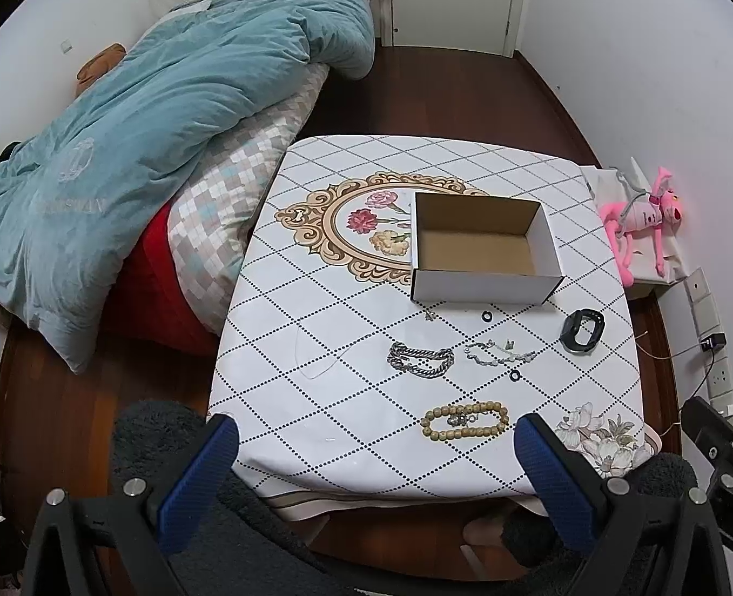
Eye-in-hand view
Estimate the camera's range to the spot at pixel (x=348, y=201).
(A) 85 cm
(B) 50 cm
-> B
Estimate the camera's range to the spot at pixel (x=500, y=185).
(A) 95 cm
(B) 26 cm
(C) 14 cm
(D) 50 cm
-> D
Estimate the camera's range to the spot at pixel (x=384, y=551).
(A) 42 cm
(B) 60 cm
-> B
Estimate the camera's range to the spot at pixel (x=238, y=320).
(A) 7 cm
(B) 13 cm
(C) 41 cm
(D) 23 cm
-> C
Estimate the camera's range to the spot at pixel (x=434, y=460).
(A) 3 cm
(B) 7 cm
(C) 15 cm
(D) 32 cm
-> D
Estimate the camera's range to the spot at pixel (x=479, y=587).
(A) 26 cm
(B) 14 cm
-> A
Straight-line distance, the spot at pixel (x=384, y=551) to the spot at pixel (x=500, y=185)?
(A) 171 cm
(B) 80 cm
(C) 38 cm
-> B
Could you work out the distance between the spot at pixel (x=238, y=320) and the spot at pixel (x=103, y=242)?
(A) 42 cm
(B) 11 cm
(C) 27 cm
(D) 17 cm
-> C
